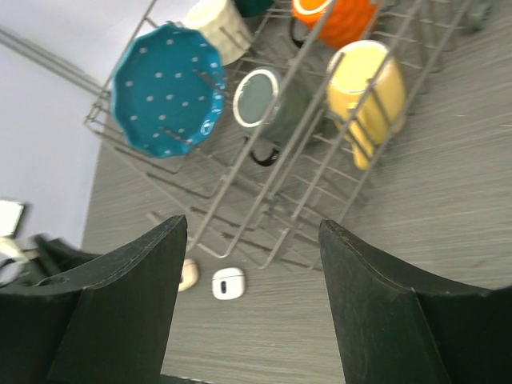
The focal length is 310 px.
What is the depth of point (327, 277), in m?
0.135
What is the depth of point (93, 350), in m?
0.068
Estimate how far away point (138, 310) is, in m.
0.093
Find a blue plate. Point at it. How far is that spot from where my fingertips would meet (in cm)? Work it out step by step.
Where the fingertips would meet: at (251, 229), depth: about 14.9 cm
Blue plate: at (161, 96), depth: about 46.0 cm
Forward = object depth - fingertip depth = 46.0 - 14.9 = 31.1 cm
Right of the fingertips: about -13.9 cm
Down from the fingertips: about -15.8 cm
Straight-line distance = sqrt(forward^2 + right^2 + down^2) = sqrt(31.1^2 + (-13.9)^2 + (-15.8)^2) = 37.6 cm
